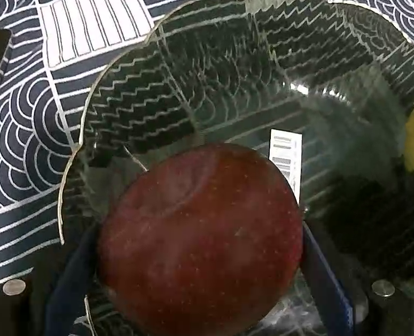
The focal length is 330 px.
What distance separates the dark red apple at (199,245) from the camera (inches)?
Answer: 3.3
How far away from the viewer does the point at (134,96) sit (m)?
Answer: 0.188
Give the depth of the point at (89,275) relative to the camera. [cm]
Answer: 9.6
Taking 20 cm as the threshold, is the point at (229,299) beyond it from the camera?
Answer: no
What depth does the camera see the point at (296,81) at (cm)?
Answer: 20.9
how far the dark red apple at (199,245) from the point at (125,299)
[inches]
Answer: 1.1
